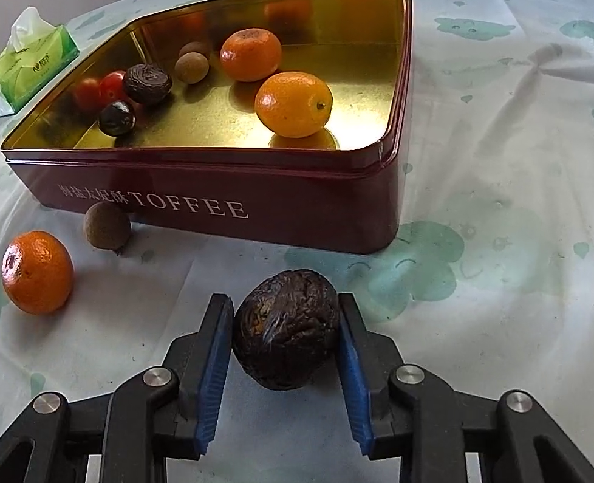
- closer to camera: the spot at 335,68 or the brown fruit at 107,226? (Use 'none' if it's out of view.)
- Pretty sure it's the brown fruit at 107,226.
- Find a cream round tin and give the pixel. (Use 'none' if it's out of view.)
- none
- Give the pixel coordinates of a red toffee tin. (Use 'none' if it's out of view.)
- 222,205
